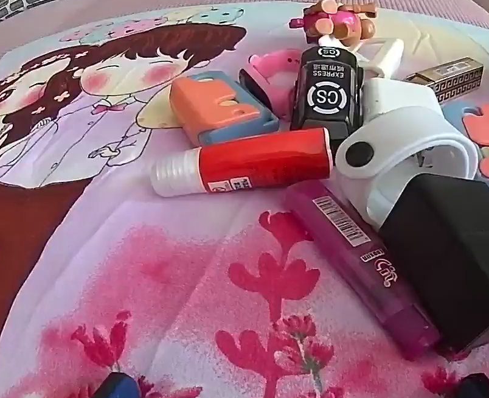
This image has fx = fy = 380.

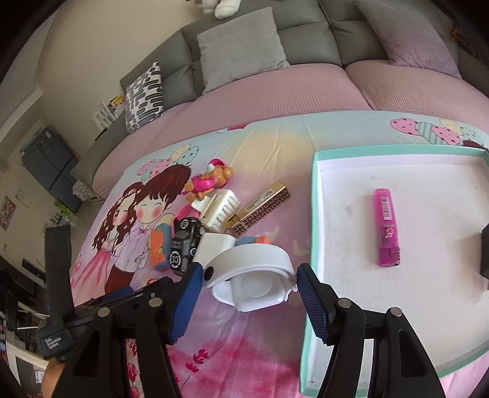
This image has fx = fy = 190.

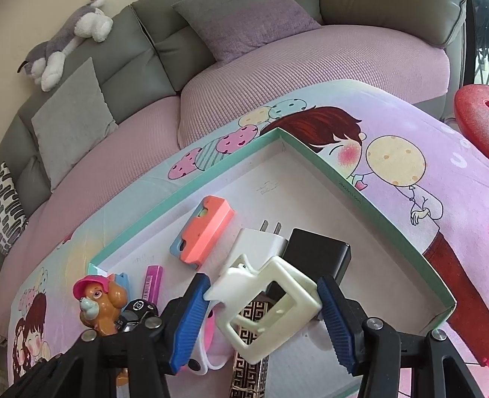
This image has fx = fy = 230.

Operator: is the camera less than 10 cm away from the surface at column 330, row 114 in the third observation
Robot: no
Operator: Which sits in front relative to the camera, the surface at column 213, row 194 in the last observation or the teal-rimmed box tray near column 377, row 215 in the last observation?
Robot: teal-rimmed box tray near column 377, row 215 in the last observation
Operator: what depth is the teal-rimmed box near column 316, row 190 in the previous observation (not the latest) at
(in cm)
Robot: 17.5
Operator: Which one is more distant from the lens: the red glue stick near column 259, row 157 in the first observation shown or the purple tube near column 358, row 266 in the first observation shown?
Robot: red glue stick
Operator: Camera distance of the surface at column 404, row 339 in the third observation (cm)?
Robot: 5.9
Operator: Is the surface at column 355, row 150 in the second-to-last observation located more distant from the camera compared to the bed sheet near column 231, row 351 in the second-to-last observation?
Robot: yes
